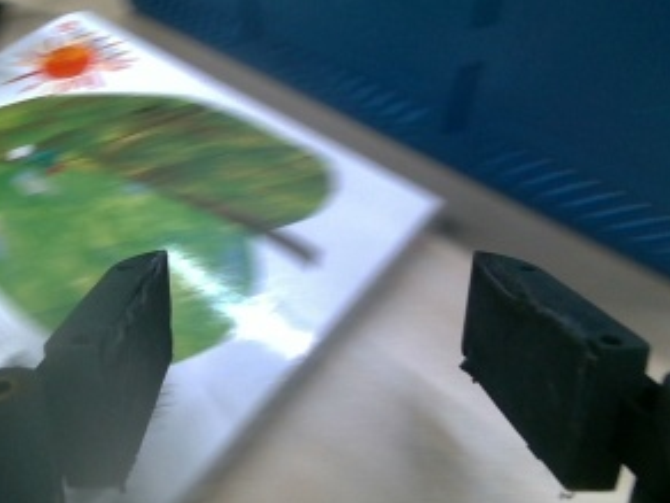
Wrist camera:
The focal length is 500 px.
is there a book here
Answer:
yes
